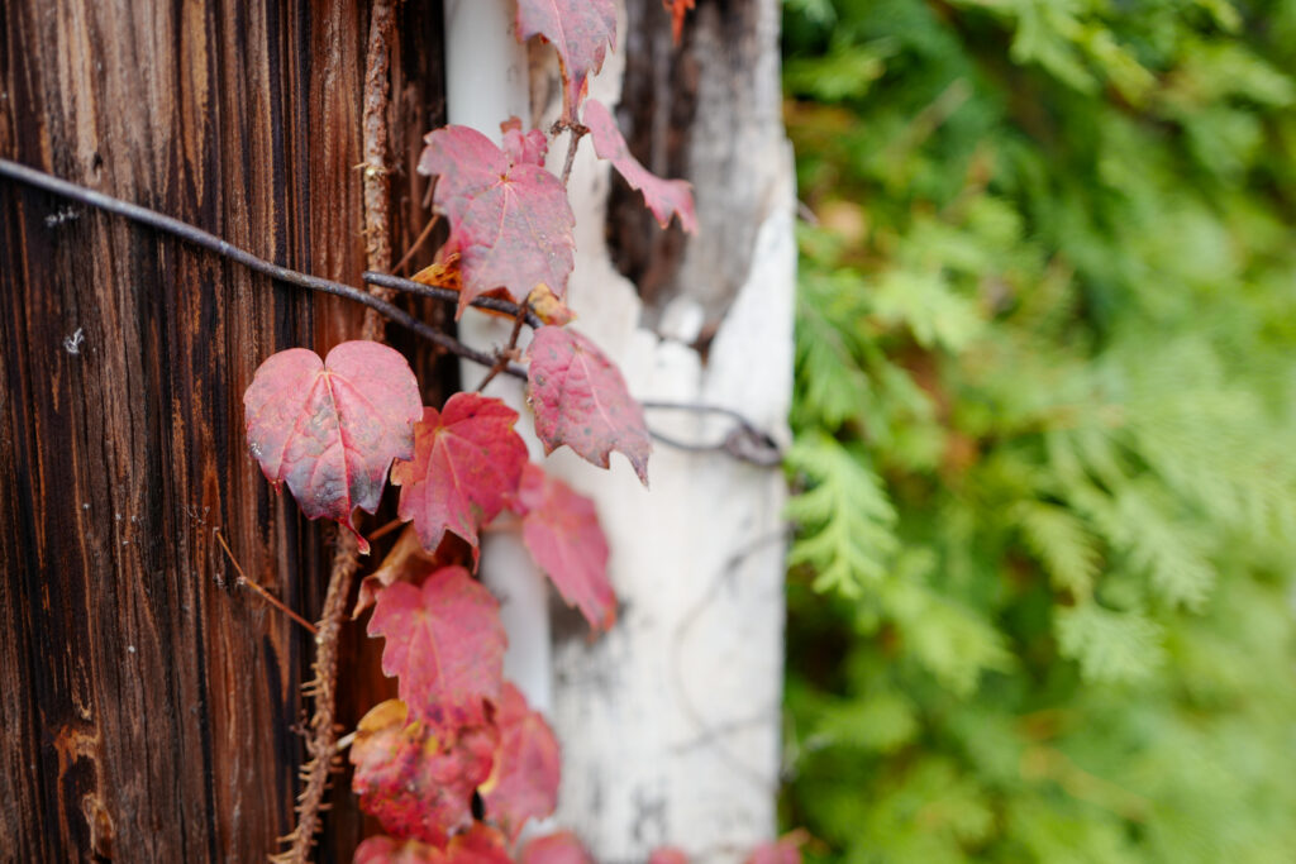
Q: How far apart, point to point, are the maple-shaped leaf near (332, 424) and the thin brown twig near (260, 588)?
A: Approximately 3.4 in
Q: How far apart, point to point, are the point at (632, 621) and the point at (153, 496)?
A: Approximately 9.0 in
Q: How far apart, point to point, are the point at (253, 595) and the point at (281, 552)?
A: Approximately 0.8 in
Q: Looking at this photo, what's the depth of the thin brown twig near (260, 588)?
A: Approximately 12.5 in
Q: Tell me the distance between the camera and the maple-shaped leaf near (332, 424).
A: Approximately 10.9 in
